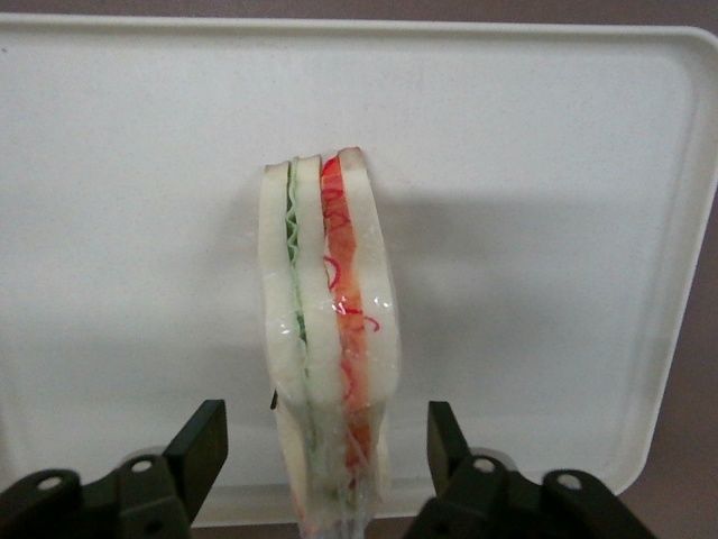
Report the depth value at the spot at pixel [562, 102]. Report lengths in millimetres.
203 mm

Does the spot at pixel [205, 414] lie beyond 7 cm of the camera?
yes

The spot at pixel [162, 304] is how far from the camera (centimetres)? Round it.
22 cm

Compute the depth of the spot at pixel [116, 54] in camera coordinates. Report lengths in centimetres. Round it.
19 cm

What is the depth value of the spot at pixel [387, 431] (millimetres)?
255 mm

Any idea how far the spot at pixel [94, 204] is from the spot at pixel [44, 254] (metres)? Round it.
0.04 m

